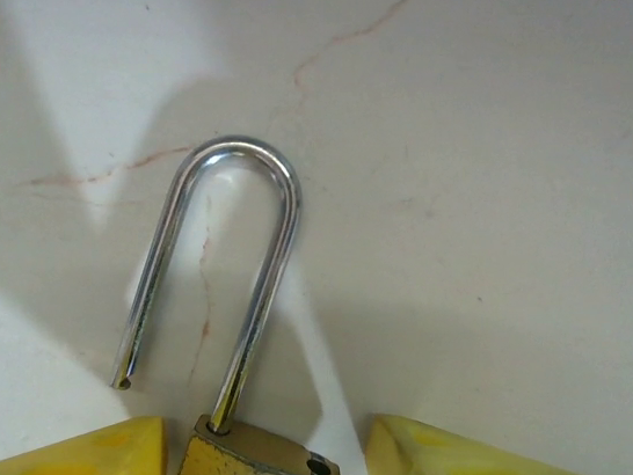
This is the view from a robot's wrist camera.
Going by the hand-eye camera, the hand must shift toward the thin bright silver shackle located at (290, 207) up.
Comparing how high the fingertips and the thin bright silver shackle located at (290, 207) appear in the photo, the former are lower.
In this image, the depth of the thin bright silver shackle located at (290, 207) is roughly 3in.
